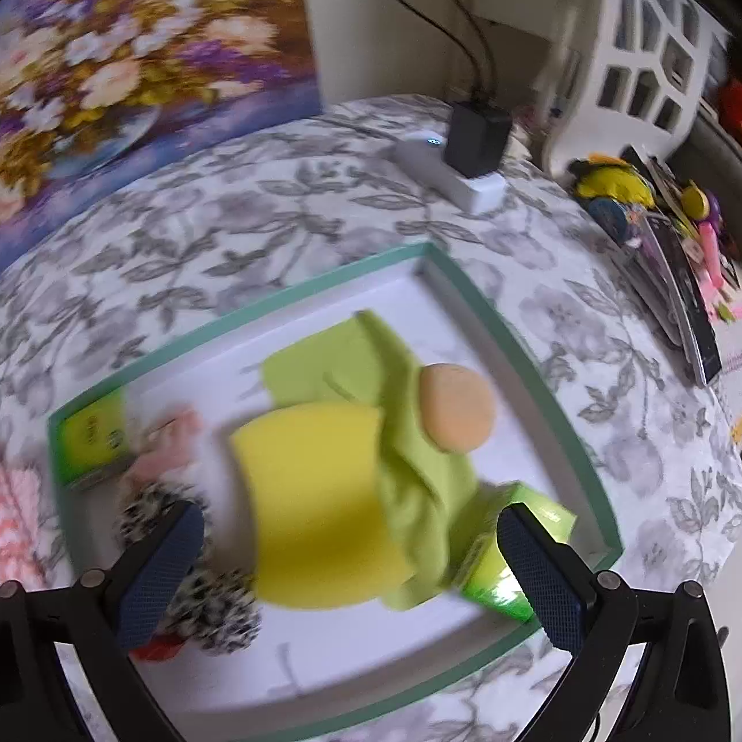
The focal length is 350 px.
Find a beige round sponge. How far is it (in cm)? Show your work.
Location: (456, 406)
Edges: (458, 365), (458, 453)
Apparent size = 453 - 365 = 88 px
True size ≈ 4.7 cm
Distance = focal length × true size / apparent size = 350 × 4.7 / 88 = 18.7 cm
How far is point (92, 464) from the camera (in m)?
0.170
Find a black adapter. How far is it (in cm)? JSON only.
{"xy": [473, 150], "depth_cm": 22.3}
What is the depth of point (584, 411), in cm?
20.1
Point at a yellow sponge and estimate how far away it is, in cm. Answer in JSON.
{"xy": [318, 501], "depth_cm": 15.5}
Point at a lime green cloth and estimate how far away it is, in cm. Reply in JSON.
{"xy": [399, 455], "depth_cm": 17.9}
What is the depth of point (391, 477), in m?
0.180
